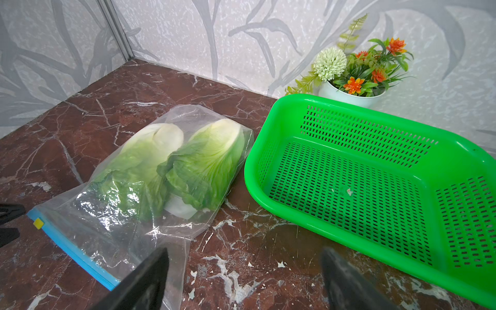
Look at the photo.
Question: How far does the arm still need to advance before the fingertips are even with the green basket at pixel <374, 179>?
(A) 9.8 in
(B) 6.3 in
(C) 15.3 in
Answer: A

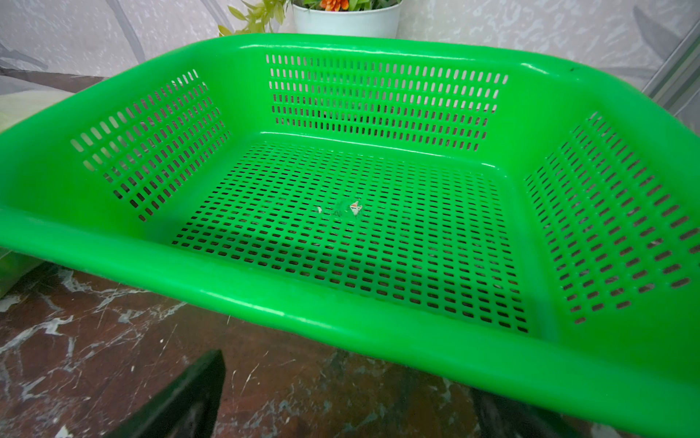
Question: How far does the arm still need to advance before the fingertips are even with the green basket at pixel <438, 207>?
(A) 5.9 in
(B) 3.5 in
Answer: A

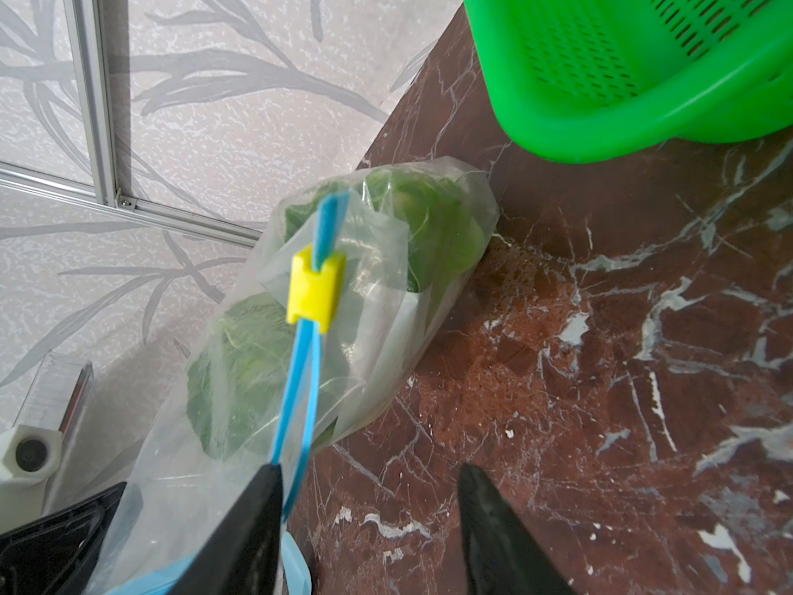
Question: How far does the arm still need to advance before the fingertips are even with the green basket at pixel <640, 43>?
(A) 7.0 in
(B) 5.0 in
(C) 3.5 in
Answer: A

